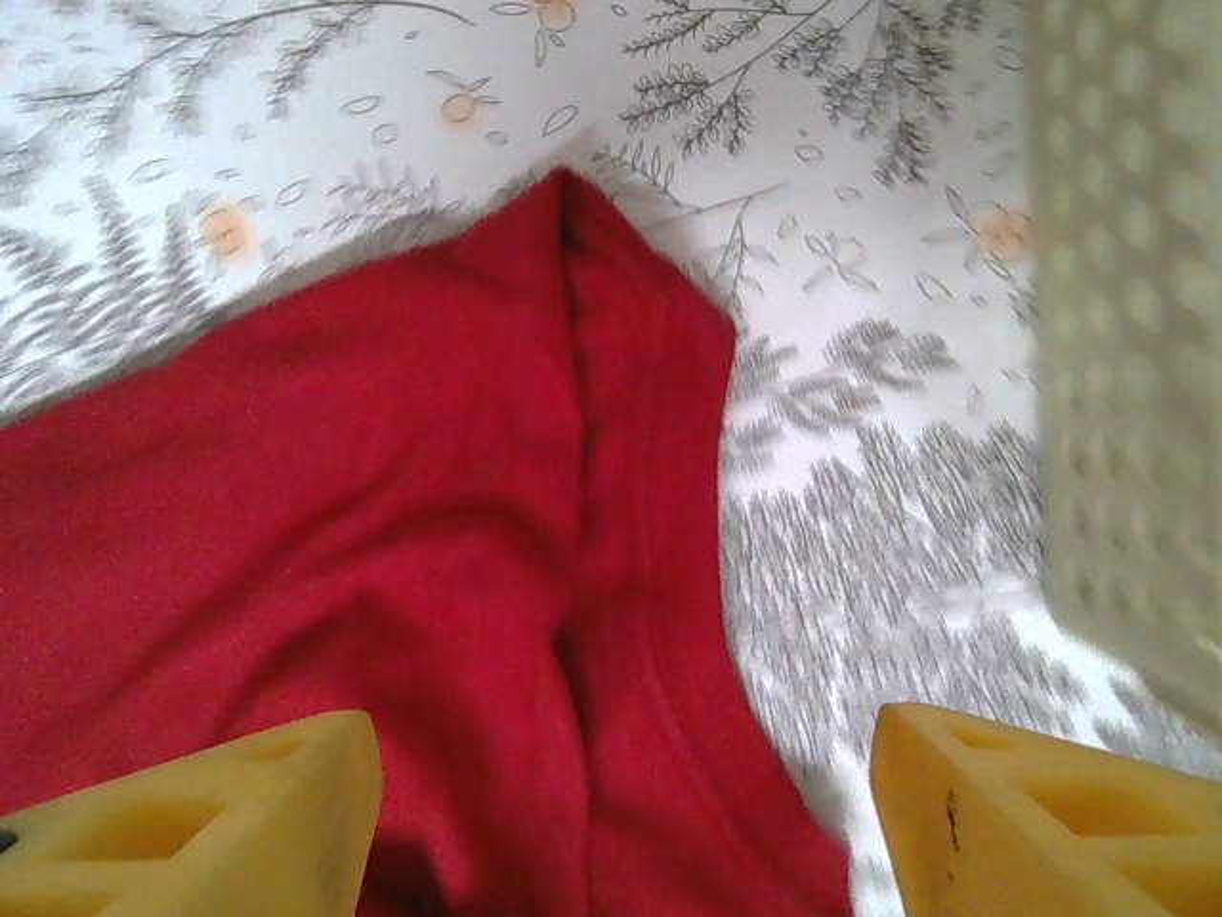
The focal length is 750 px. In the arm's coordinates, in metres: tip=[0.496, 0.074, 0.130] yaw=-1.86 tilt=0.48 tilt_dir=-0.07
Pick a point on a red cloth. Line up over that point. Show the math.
Red cloth: at (413, 495)
Going straight down, the gripper lands at: (668, 603)
Gap right in the picture ≈ -0.069 m
Gap up in the picture ≈ 0.031 m
Picture right, in the arm's axes = (cos(yaw), sin(yaw)) = (cos(-1.86), sin(-1.86)) = (-0.285, -0.958)
Picture up, in the arm's axes = (-sin(yaw), cos(yaw)) = (0.958, -0.285)
Move = gap right × picture right + gap up × picture up = -0.069 × (-0.285, -0.958) + 0.031 × (0.958, -0.285) = (0.049, 0.057) m
Target = tip + move = (0.496, 0.074) + (0.049, 0.057) = (0.545, 0.131) m
Length of the move = √(0.049² + 0.057²) = 0.075 m
Lined up to begin with (within 0.02 m)? 0.075 ≥ 0.02, so no
